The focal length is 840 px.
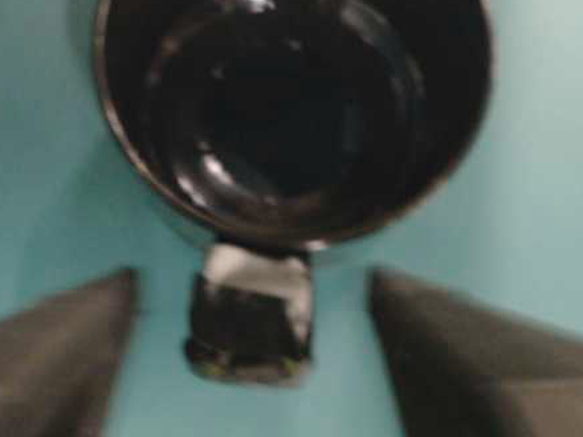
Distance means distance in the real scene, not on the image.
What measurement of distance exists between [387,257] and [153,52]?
2.98 inches

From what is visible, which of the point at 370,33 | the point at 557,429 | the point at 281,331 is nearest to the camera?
the point at 557,429

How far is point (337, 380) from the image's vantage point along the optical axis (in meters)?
0.205

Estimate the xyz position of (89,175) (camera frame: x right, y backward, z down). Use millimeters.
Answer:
(-50, -209, -11)

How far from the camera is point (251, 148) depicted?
0.205 m

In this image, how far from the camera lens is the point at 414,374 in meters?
0.136

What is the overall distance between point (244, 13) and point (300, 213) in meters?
0.048

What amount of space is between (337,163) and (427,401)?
3.19 inches

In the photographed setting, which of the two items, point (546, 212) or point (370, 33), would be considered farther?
point (546, 212)

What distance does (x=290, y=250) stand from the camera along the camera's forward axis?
0.146 metres

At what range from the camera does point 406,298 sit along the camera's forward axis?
137 mm

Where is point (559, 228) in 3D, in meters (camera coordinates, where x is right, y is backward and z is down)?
(0.068, -0.215, 0.003)

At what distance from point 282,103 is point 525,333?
104mm

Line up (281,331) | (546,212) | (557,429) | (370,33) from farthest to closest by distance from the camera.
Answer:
(546,212) → (370,33) → (281,331) → (557,429)

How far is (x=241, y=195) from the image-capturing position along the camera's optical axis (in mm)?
200

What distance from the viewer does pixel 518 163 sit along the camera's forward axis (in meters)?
0.217

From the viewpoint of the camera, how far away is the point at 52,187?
208 mm

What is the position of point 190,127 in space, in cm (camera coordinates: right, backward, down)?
(-2.4, -20.0, -2.2)

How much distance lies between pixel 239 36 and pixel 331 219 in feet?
0.161

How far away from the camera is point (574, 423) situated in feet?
0.302

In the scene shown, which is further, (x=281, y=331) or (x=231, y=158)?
(x=231, y=158)

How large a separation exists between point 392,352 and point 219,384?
70mm

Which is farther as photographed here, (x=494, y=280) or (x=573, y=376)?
(x=494, y=280)
